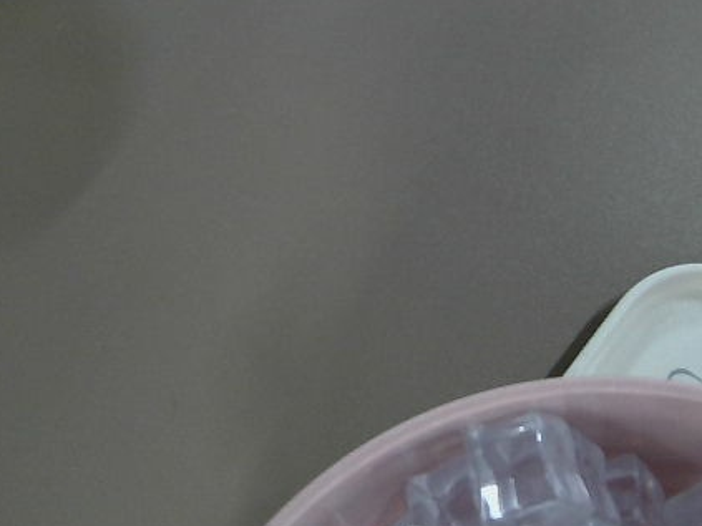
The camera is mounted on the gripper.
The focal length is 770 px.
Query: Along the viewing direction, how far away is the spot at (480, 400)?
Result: 0.174 meters.
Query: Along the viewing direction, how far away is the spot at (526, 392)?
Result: 0.172 meters.
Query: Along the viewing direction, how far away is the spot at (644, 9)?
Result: 0.296 meters.
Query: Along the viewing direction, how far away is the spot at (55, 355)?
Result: 0.276 meters.
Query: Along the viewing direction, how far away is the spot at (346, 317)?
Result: 0.273 meters.
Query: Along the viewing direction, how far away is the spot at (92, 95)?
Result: 0.300 meters.
